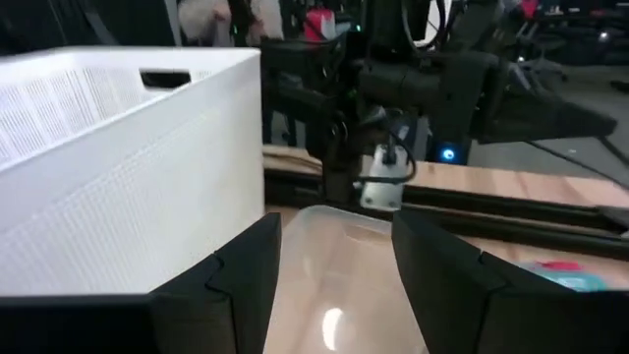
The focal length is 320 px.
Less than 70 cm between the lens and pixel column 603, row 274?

yes

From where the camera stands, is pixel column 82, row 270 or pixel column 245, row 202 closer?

pixel column 82, row 270

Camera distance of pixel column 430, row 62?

28.3 cm

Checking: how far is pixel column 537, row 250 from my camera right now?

37.5 cm

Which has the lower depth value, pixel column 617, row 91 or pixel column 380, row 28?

pixel column 380, row 28

